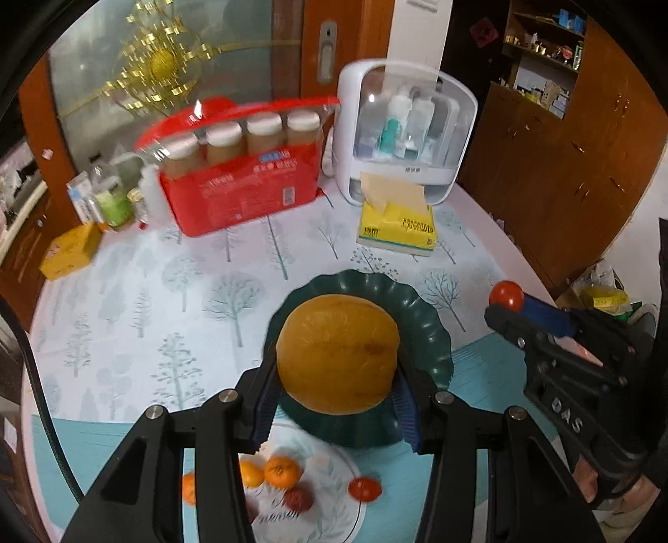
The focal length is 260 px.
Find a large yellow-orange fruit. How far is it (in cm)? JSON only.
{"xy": [337, 346], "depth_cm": 8.5}
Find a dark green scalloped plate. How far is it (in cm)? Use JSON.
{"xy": [425, 340], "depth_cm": 32.5}
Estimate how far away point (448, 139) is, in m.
0.406
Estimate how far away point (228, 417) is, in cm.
6.9
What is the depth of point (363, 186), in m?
0.411
